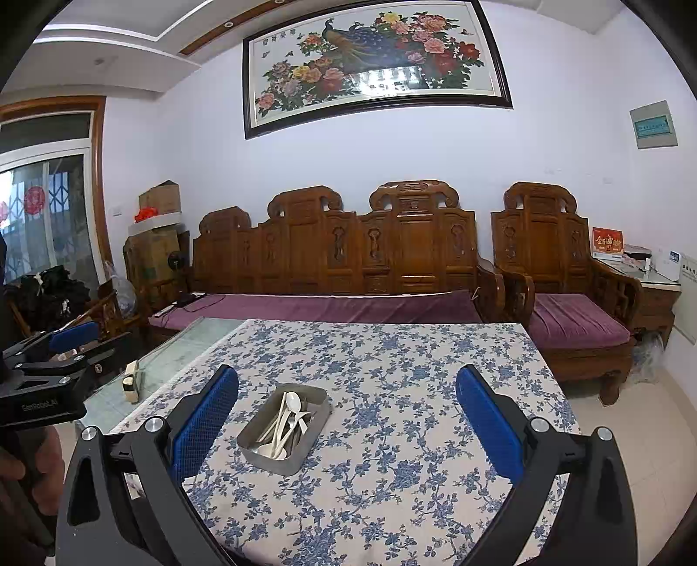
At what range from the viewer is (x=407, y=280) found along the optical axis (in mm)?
1523

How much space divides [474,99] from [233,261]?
1.996m

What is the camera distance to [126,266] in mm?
1748

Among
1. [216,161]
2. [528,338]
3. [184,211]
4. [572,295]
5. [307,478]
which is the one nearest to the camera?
[307,478]

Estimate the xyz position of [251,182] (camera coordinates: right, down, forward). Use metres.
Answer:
(-0.692, -0.812, 1.746)

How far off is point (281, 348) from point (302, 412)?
1.164ft

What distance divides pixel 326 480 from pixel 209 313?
1.408 m

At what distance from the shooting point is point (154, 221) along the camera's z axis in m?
1.648

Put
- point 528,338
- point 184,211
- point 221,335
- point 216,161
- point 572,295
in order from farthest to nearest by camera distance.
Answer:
point 184,211 → point 216,161 → point 572,295 → point 221,335 → point 528,338

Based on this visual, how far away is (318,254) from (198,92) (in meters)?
1.914

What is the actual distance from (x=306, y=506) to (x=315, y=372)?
40.4 centimetres

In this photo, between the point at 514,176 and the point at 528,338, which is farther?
the point at 514,176

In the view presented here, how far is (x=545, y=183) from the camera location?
3.929 ft

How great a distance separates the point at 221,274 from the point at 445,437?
6.349ft

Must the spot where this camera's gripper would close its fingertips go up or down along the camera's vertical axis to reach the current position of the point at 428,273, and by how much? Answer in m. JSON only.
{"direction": "up", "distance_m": 0.152}

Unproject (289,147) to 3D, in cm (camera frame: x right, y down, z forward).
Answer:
(-38.7, -98.9, 159.1)

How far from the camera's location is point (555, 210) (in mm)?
1194

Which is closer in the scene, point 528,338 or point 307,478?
point 307,478

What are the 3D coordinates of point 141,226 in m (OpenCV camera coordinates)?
(-1.672, -0.549, 1.668)

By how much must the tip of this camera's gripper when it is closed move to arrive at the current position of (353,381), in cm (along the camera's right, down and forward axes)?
(1.5, 18.5, 52.8)

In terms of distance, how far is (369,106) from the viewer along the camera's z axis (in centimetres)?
136.2

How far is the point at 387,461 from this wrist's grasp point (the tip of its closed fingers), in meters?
0.395

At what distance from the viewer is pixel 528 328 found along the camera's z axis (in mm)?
907

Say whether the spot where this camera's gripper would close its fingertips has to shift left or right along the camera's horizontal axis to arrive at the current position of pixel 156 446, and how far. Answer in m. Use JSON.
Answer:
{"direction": "left", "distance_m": 0.055}

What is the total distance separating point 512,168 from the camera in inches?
48.96

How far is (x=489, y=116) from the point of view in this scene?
118.0cm
